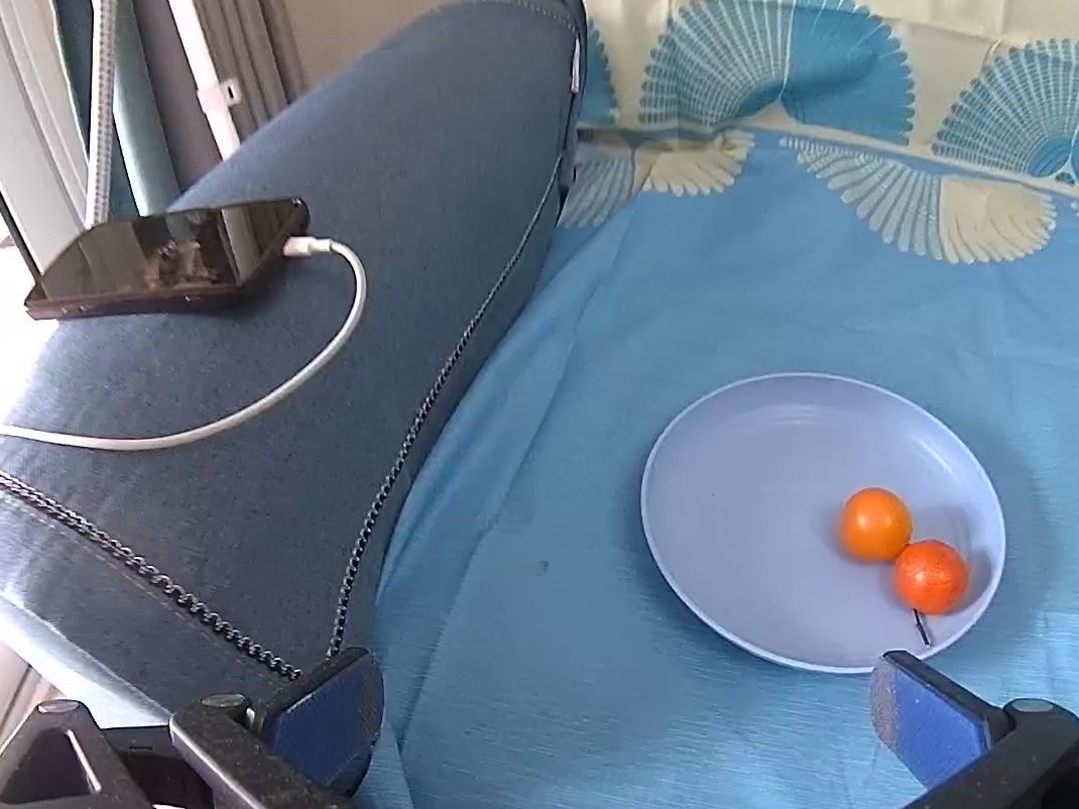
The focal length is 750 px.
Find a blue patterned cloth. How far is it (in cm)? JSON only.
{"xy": [1007, 272], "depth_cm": 53.1}
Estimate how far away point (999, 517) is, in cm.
36.2
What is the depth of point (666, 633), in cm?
35.3
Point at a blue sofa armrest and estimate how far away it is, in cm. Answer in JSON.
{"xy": [426, 153], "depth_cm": 41.7}
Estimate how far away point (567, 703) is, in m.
0.332
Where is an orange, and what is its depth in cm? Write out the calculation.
Position in the image: (873, 532)
Opposite edges: (871, 560), (879, 489)
Apparent size = sqrt((879 - 871)**2 + (560 - 489)**2) = 71 px
True size ~ 3.6 cm
Distance from the camera = focal length * true size / apparent size = 750 * 3.6 / 71 = 38.0 cm
